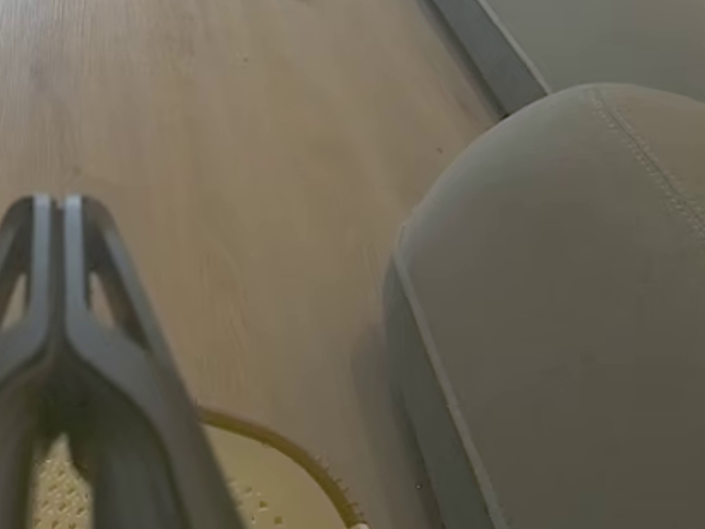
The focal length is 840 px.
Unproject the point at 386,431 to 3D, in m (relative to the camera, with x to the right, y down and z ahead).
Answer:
(0.024, 0.149, 0.844)

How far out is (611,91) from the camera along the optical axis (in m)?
0.723

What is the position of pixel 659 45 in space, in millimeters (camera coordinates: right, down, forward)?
(379, -283, 1196)

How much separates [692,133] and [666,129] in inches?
0.70

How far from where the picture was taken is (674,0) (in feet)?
3.932

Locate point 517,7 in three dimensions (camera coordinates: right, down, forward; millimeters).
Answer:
(255, -406, 1417)

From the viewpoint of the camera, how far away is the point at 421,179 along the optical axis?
1.205 meters

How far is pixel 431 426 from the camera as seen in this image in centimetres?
76.2

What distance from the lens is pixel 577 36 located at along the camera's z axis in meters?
1.306

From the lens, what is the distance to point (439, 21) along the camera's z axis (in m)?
1.660

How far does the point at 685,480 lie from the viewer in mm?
568

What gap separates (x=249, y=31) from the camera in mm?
1248

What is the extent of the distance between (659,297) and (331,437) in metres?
0.306

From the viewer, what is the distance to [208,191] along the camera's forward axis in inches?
36.69

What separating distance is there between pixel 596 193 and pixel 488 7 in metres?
0.882
